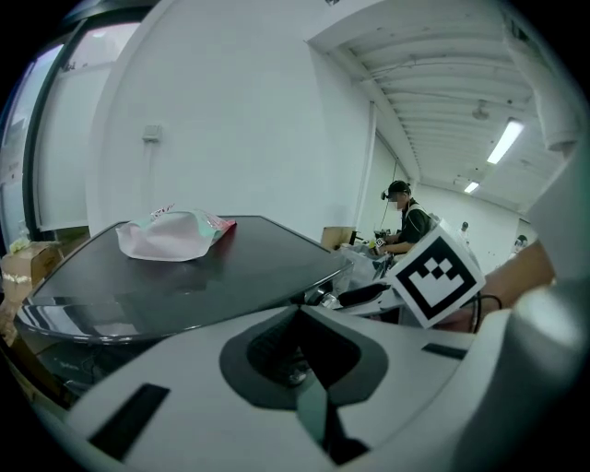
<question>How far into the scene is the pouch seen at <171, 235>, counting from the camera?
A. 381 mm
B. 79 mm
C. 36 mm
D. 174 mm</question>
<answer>D</answer>
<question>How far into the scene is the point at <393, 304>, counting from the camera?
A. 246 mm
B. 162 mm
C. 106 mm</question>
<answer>C</answer>
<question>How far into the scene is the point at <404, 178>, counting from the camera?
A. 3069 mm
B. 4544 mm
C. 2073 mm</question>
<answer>A</answer>
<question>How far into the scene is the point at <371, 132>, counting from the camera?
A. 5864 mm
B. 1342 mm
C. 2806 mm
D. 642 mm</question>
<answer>B</answer>
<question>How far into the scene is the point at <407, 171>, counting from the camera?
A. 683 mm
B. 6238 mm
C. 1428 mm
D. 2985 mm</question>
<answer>D</answer>
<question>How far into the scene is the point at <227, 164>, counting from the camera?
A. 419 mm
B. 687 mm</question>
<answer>B</answer>
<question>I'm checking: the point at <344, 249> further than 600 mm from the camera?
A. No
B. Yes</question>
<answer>B</answer>
